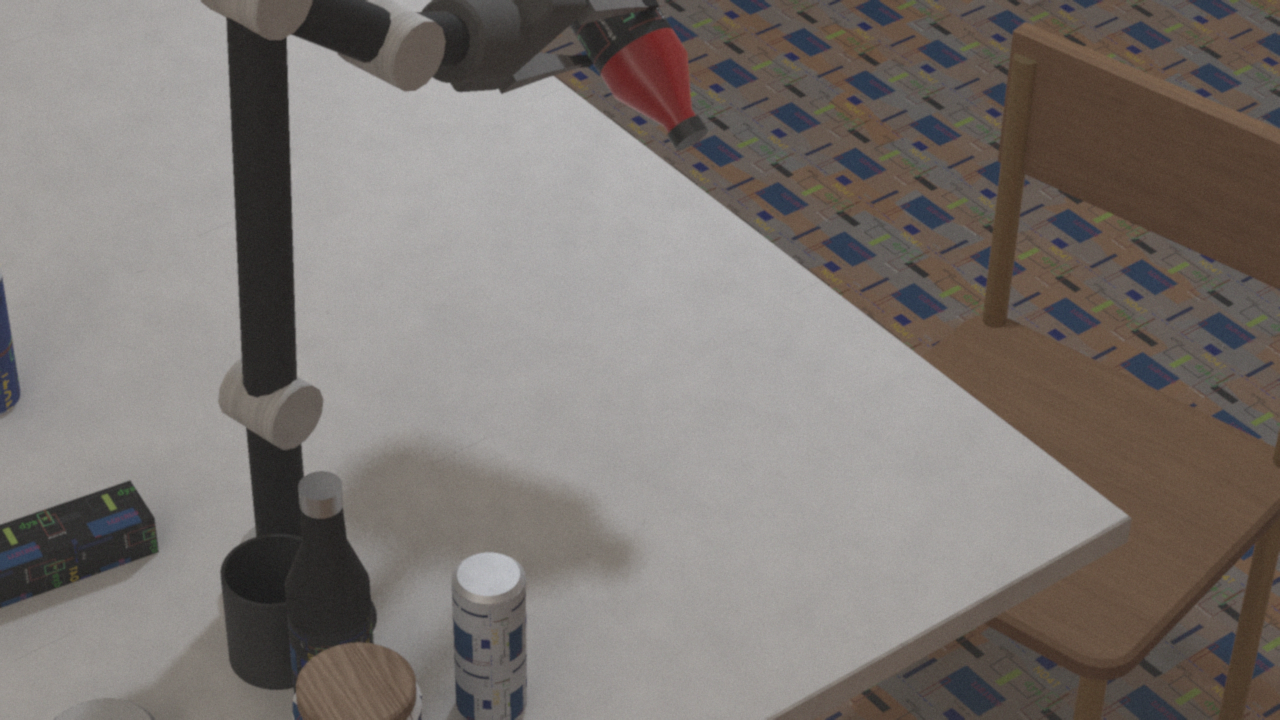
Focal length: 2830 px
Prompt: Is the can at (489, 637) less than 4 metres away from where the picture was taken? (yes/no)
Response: yes

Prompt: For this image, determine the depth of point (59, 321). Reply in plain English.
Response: Seen from the camera, point (59, 321) lies at a depth of 2.45 metres.

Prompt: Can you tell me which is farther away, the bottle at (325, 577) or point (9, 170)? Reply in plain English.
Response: Comparing the bottle at (325, 577) with point (9, 170), the object at greater depth is point (9, 170).

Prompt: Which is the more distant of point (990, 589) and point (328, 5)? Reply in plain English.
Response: Of point (990, 589) and point (328, 5), the one sitting further away is point (990, 589).

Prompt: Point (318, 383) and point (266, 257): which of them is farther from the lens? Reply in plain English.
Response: Ranking point (318, 383) and point (266, 257) by depth, the farther comes out as point (318, 383).

